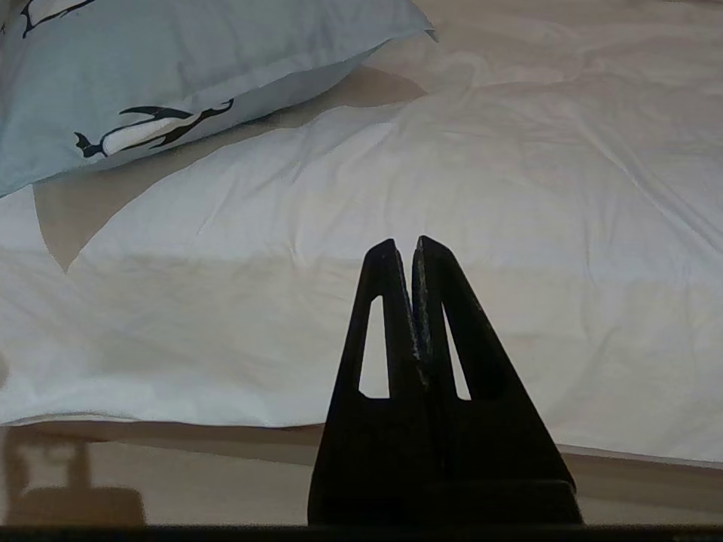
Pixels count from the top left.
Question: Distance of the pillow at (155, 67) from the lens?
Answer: 37.4 cm.

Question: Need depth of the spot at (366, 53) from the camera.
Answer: 42.4 cm.

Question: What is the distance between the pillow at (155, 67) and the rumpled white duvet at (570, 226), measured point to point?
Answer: 34.3 cm.

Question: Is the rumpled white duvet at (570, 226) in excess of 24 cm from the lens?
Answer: Yes.

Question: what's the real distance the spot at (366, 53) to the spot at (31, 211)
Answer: 32.1 cm.

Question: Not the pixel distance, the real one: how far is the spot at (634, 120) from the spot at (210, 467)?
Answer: 76.7 cm.

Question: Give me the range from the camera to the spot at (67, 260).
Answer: 42.6 cm.

